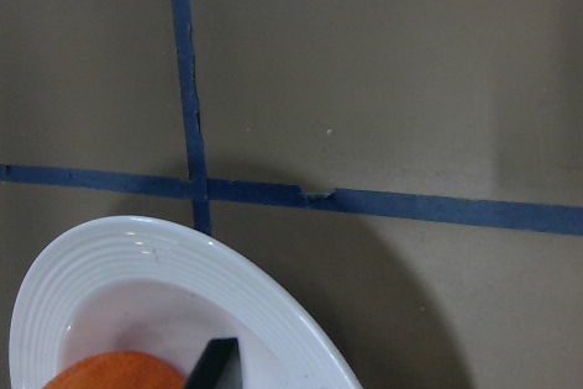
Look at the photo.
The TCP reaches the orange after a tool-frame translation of 12.6 centimetres to the left, 6.1 centimetres down and 8.5 centimetres forward.
